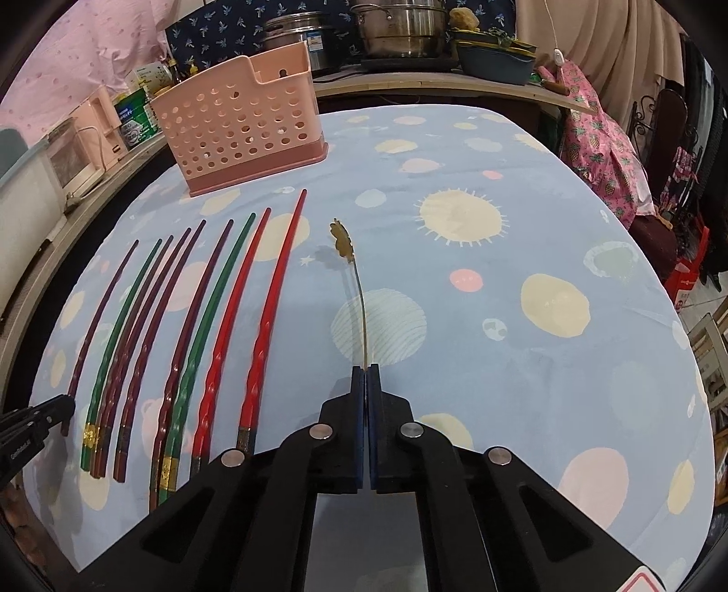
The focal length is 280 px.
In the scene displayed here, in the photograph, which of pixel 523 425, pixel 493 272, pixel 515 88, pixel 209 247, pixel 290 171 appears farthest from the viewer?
pixel 515 88

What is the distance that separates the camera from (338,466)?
6.7 centimetres

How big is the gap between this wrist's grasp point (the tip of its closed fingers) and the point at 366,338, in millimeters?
23

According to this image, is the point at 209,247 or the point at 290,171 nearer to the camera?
the point at 209,247

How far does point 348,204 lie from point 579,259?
0.179m

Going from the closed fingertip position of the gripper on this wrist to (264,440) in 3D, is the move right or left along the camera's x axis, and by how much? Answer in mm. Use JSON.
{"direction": "left", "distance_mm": 48}

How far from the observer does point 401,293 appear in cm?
15.5

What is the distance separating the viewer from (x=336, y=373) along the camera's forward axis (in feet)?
0.434

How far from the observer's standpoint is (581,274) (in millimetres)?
144

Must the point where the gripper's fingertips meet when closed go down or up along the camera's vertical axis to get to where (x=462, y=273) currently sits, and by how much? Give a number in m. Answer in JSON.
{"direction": "up", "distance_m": 0.056}

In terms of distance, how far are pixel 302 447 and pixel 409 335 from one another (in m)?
0.084

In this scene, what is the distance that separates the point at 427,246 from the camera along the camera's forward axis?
17.4 cm

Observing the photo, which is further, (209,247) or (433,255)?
(209,247)

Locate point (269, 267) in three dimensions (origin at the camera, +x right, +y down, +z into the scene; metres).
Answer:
(-0.066, -0.026, 0.183)

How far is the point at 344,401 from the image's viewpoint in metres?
0.094

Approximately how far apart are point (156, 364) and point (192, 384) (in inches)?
1.69

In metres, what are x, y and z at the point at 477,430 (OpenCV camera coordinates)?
(0.048, 0.053, 0.106)

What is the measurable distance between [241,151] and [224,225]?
0.101 metres

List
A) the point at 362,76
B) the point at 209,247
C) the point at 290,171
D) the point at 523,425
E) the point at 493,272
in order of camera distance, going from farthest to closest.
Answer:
the point at 362,76, the point at 290,171, the point at 209,247, the point at 493,272, the point at 523,425

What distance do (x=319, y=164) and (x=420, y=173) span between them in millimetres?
111

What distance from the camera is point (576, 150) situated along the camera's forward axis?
0.550 metres

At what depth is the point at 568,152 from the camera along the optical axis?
0.582 meters

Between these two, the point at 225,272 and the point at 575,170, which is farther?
the point at 575,170

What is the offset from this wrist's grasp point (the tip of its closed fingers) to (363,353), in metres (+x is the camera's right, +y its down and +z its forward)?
(-0.002, -0.013, 0.007)

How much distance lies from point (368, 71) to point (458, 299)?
2.640 feet

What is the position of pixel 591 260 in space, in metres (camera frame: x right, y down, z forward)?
(0.159, -0.032, 0.149)

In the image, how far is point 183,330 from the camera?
0.155 metres
